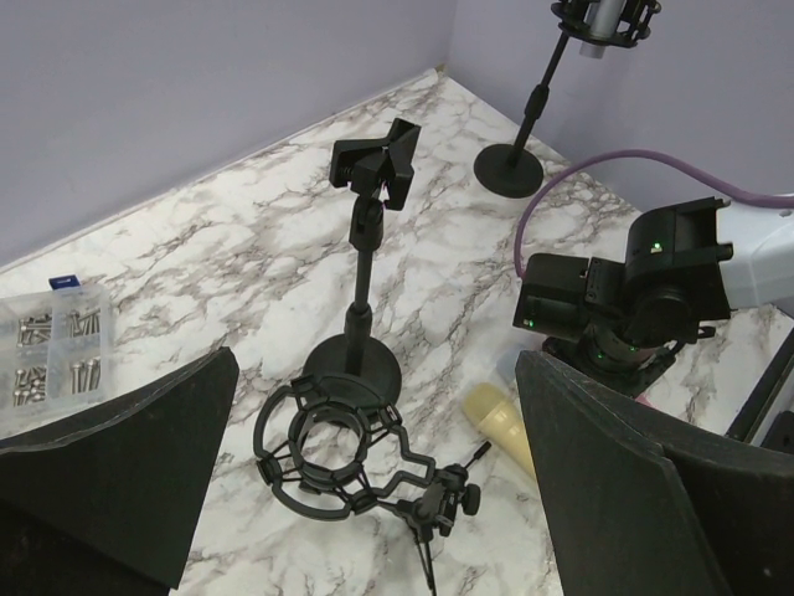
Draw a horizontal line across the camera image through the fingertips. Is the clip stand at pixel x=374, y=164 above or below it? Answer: Above.
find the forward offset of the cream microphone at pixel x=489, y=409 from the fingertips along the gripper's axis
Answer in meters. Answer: 0.155 meters.
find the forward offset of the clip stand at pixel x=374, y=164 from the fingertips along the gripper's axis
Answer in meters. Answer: 0.161 meters.
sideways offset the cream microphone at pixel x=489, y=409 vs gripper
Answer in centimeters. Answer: Right 9.8 centimeters.
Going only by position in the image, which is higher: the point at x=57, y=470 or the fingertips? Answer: The fingertips.
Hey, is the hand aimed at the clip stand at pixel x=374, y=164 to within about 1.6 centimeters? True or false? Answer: False.
